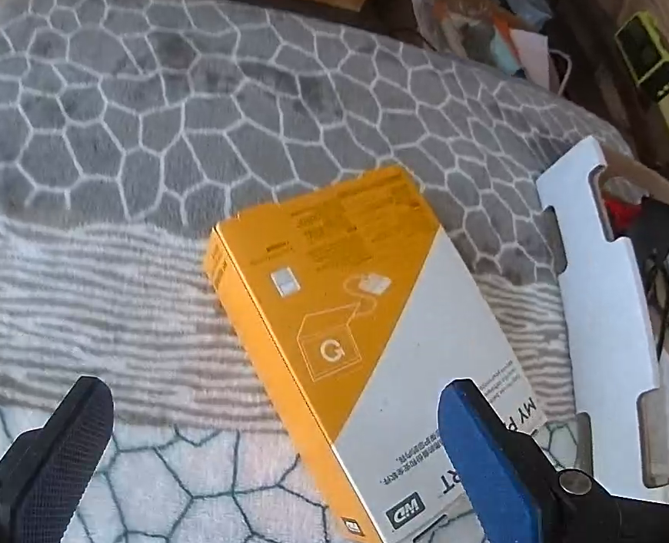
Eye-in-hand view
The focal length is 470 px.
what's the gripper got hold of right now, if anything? nothing, it isn't gripping anything
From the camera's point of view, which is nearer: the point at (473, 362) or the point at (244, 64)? point at (473, 362)
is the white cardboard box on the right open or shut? the white cardboard box is open.
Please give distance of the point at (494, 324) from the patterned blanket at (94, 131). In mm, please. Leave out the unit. 218
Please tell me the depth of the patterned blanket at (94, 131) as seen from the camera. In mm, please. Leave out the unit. 215
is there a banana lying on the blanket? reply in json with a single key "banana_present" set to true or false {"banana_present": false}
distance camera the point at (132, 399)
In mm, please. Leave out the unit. 176
